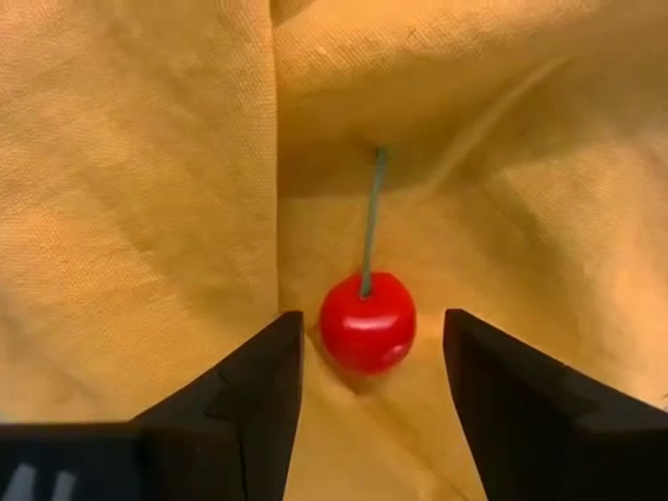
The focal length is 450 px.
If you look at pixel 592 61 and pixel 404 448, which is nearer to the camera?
pixel 592 61

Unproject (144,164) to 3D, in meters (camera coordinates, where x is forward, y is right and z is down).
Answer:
(0.086, -0.036, -0.016)

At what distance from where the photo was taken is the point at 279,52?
0.258 ft

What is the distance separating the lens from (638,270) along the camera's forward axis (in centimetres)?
11.4

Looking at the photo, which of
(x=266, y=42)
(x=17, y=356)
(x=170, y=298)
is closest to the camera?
(x=266, y=42)

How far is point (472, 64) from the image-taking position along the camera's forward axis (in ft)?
0.272

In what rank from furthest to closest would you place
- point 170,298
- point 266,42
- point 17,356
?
point 17,356
point 170,298
point 266,42

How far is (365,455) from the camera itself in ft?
0.408

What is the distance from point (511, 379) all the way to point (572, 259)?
0.180 feet

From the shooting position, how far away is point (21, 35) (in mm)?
77

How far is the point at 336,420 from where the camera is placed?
0.124 meters

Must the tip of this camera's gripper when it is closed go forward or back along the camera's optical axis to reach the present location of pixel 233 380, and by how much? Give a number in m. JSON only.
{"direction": "back", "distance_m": 0.039}

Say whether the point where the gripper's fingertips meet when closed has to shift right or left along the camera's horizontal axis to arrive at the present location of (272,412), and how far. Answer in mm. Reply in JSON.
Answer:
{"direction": "left", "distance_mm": 21}

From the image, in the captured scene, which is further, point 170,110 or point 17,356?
point 17,356

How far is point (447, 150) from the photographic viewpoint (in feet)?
0.340

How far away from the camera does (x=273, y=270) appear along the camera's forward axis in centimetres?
10.0

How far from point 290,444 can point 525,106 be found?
8.6cm

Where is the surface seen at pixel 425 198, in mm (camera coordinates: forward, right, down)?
(109, 22, -13)

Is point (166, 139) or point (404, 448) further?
point (404, 448)

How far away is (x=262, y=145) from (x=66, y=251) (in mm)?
46

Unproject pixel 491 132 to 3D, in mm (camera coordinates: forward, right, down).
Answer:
(101, 36, -26)

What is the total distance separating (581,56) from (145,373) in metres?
0.111

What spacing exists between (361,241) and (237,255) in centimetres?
3.2

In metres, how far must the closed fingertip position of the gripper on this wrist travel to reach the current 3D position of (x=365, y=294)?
0.009

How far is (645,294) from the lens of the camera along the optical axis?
0.117m

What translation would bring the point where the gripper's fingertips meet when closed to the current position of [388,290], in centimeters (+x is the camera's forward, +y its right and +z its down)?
(0.1, 0.2, -0.9)

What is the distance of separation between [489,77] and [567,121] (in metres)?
0.025
